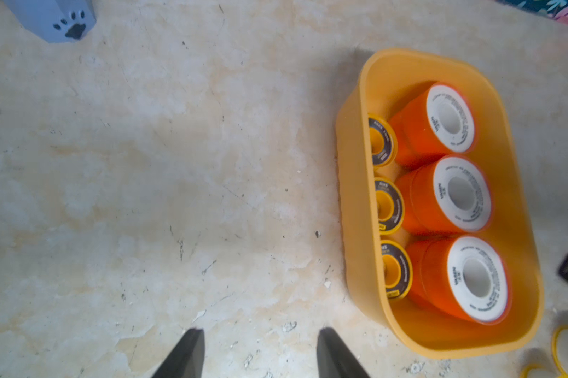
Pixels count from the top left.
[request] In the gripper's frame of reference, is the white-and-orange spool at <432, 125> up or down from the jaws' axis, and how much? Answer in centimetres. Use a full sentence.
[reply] In the end effector's frame, the vertical correction needed to align with the white-and-orange spool at <432, 125> is 4.9 centimetres up.
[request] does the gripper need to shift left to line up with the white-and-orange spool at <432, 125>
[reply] nope
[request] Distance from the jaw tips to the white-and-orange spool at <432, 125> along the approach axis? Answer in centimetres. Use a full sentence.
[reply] Along the gripper's pointing direction, the white-and-orange spool at <432, 125> lies ahead of the fingertips by 17.3 centimetres.
